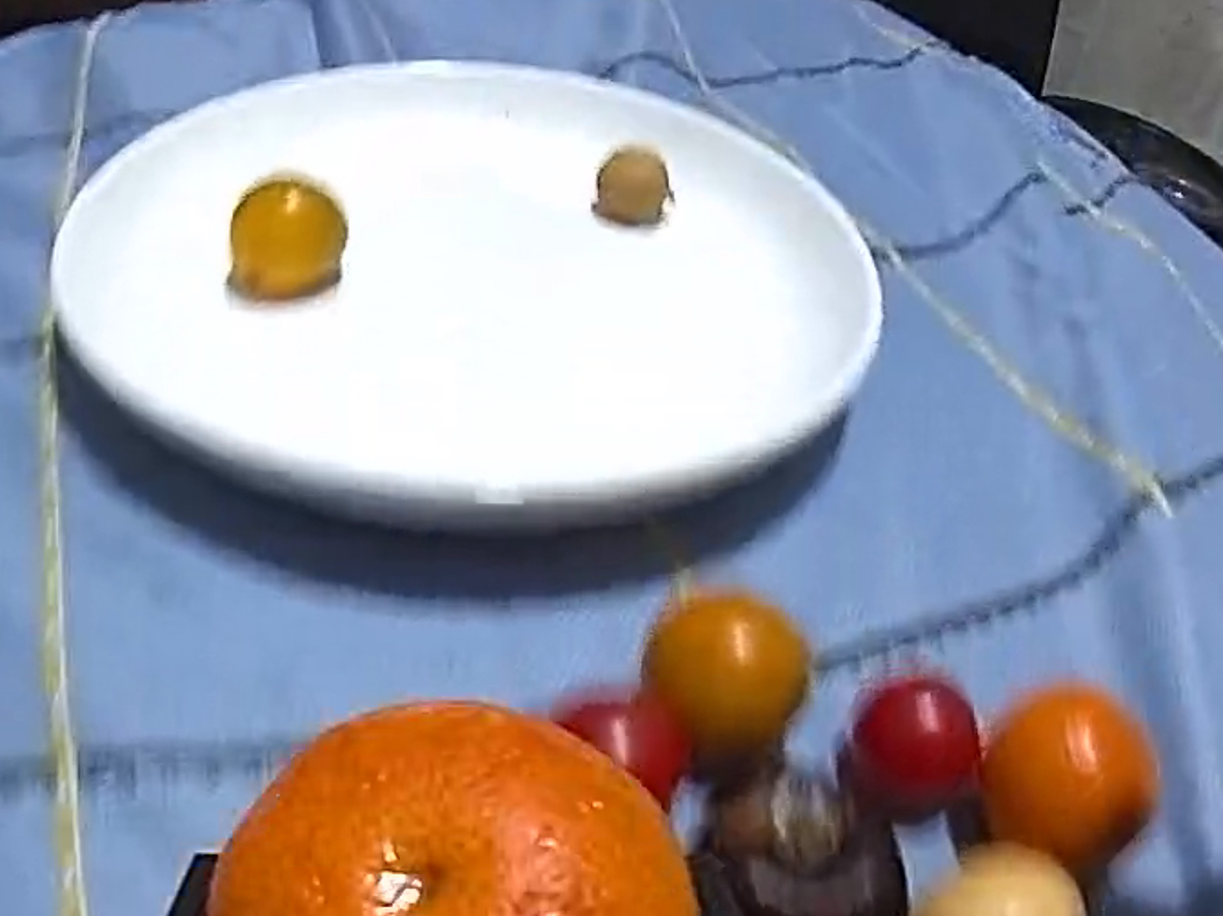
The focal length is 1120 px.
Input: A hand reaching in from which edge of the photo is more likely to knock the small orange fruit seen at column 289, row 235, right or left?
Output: left
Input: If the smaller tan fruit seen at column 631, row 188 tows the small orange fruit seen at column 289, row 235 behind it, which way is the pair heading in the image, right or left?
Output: right
